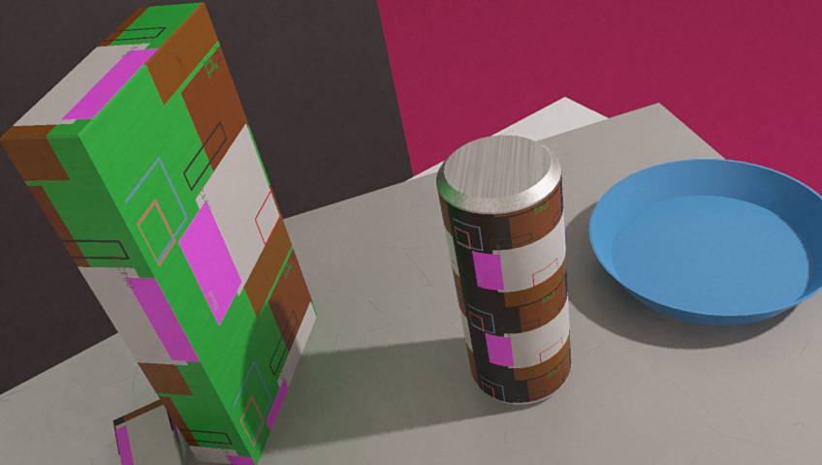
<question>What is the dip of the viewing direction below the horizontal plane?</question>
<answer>39°</answer>
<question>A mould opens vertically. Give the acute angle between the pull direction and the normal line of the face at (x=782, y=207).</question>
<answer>59°</answer>
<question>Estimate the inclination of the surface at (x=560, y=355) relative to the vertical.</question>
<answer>0°</answer>
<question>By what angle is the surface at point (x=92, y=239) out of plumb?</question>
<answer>0°</answer>
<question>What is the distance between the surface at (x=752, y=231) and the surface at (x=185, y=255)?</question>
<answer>32.6 centimeters</answer>
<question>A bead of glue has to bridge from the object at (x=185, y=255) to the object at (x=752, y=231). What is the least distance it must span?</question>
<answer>16.8 centimeters</answer>
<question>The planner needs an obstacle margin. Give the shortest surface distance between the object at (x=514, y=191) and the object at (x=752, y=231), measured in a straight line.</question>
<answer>4.2 centimeters</answer>
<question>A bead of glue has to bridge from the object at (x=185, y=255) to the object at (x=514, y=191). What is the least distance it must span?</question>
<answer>10.0 centimeters</answer>
